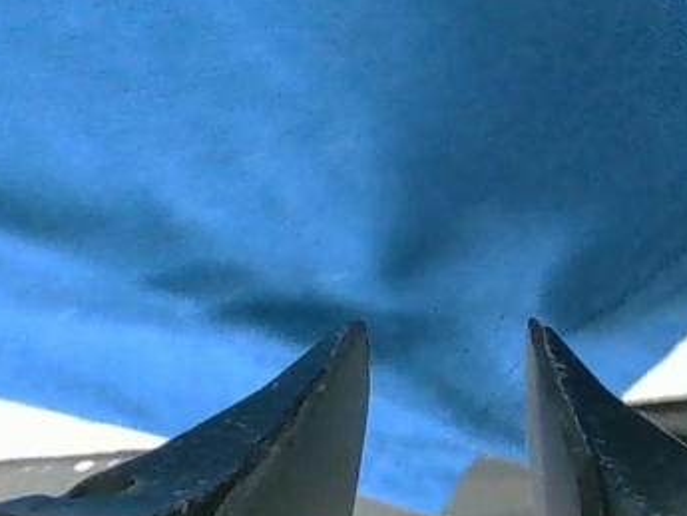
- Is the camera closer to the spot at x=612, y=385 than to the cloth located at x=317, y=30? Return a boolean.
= False
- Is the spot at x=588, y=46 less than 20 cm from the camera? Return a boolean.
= True
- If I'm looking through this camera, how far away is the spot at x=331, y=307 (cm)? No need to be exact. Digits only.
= 16
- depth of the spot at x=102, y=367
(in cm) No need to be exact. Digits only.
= 19
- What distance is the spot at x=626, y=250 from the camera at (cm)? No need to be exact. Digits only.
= 13
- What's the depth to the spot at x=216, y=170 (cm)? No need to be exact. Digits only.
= 13
